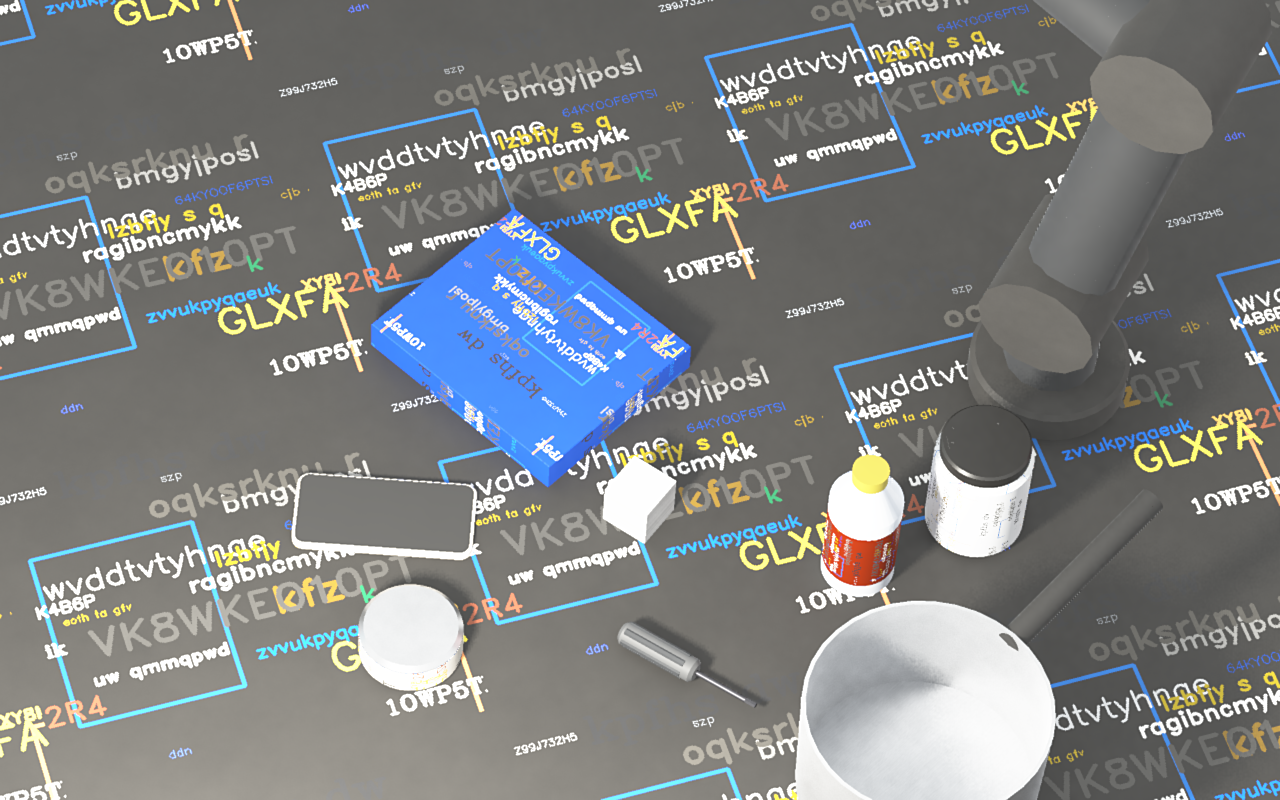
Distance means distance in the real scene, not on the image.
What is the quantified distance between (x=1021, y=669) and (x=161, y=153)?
914mm

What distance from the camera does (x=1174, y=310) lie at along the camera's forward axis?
4403mm

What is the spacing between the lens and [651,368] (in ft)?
14.128

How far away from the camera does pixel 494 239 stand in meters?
4.376

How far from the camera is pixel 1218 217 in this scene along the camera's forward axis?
446.3 centimetres

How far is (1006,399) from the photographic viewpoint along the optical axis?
429.9cm

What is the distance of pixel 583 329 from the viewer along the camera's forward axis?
4326mm

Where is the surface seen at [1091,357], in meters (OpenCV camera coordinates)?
(0.378, -0.036, 4.290)

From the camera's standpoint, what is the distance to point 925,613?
409.3 centimetres

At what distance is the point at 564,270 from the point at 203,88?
15.05 inches

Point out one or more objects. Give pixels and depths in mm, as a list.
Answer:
- phone (384, 516): 4236 mm
- cube (639, 499): 4216 mm

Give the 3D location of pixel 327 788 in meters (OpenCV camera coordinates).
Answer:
(-0.249, 0.310, 4.094)

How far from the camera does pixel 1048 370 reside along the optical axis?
4249mm

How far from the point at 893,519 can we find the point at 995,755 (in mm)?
207

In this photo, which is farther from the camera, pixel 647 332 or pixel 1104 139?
pixel 647 332

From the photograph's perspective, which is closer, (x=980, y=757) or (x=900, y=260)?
(x=980, y=757)

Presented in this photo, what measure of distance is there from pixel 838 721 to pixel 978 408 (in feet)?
0.927
